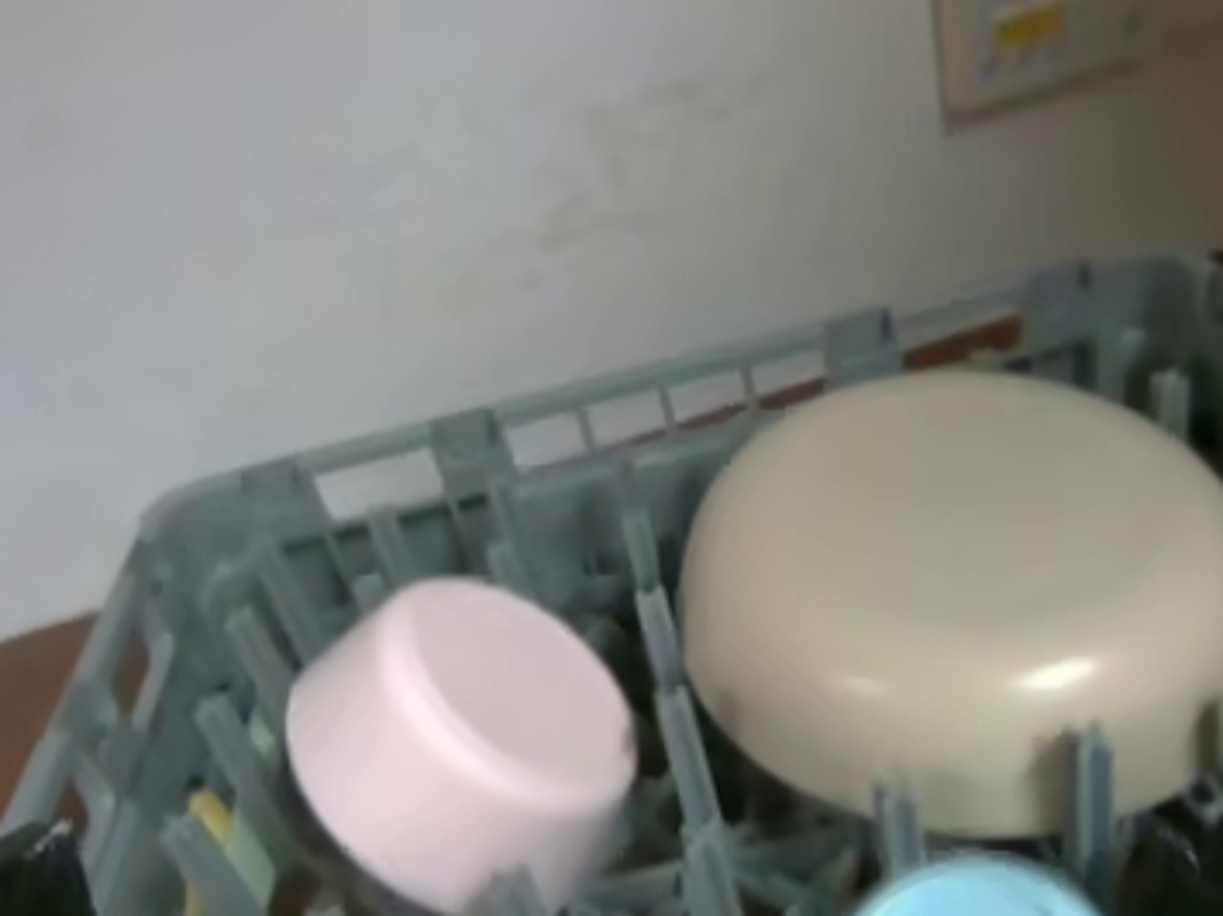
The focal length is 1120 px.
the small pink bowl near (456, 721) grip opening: 11.1 centimetres
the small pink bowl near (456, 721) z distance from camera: 33.3 centimetres
